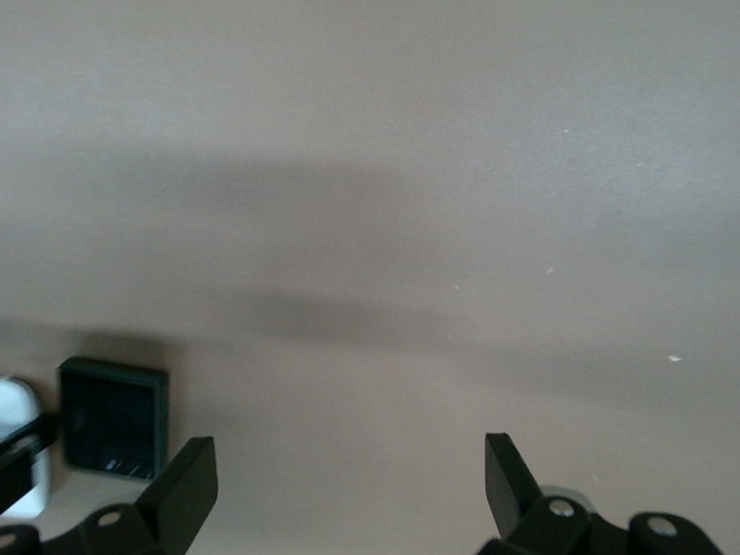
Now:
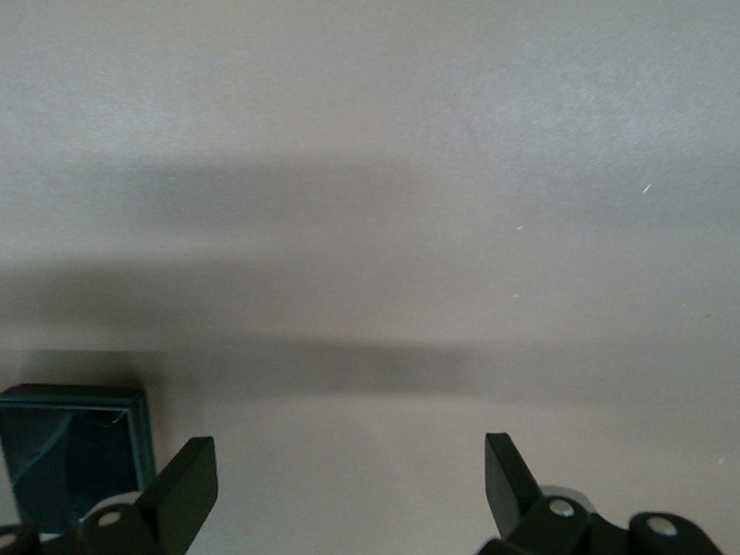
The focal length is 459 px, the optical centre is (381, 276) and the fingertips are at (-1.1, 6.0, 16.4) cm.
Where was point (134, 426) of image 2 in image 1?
[159, 402]
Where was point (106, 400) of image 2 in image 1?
[139, 376]
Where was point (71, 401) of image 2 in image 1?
[112, 374]
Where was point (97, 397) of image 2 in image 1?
[132, 373]
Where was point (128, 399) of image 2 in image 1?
[156, 377]
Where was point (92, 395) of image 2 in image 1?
[128, 371]
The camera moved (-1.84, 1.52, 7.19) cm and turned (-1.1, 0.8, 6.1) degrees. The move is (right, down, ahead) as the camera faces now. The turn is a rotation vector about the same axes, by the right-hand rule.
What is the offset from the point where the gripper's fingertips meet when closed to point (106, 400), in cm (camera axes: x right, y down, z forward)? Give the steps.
Same point in image 1: (139, 376)
Lens distortion: small
Without the rotation = (139, 376) rotated by (1.1, -0.8, -6.1) degrees = (143, 393)
Shift in x = 143 − 106 = 37 px
Pixels from centre = 143 − 381 = -238 px
Depth = (focal length × move right − pixels from centre × move ahead) ÷ shift = (459 × (-1.84) − (-238) × 7.19) ÷ 37 = (-844.56 − (-1711.22)) ÷ 37 = 866.66 ÷ 37 = 23.4 cm
Right of the camera ≈ -14.2 cm
Down from the camera ≈ 6.4 cm
Offset = (right, down, depth) − fingertips = (-14.2, 6.4, 23.4) − (-1.1, 6.0, 16.4) = (-13.1, 0.4, 7.0) cm
Would closing now pinch that exact spot? no
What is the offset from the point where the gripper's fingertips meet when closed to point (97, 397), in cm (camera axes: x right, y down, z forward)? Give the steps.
Same point in image 1: (132, 373)
Lens distortion: small
Without the rotation = (132, 373) rotated by (1.1, -0.8, -6.1) degrees = (136, 391)
Shift in x = 136 − 97 = 39 px
Pixels from centre = 136 − 381 = -245 px
Depth = (focal length × move right − pixels from centre × move ahead) ÷ shift = (459 × (-1.84) − (-245) × 7.19) ÷ 39 = (-844.56 − (-1761.55)) ÷ 39 = 916.99 ÷ 39 = 23.5 cm
Right of the camera ≈ -14.7 cm
Down from the camera ≈ 6.3 cm
Offset = (right, down, depth) − fingertips = (-14.7, 6.3, 23.5) − (-1.1, 6.0, 16.4) = (-13.6, 0.3, 7.1) cm
Would closing now pinch that exact spot? no
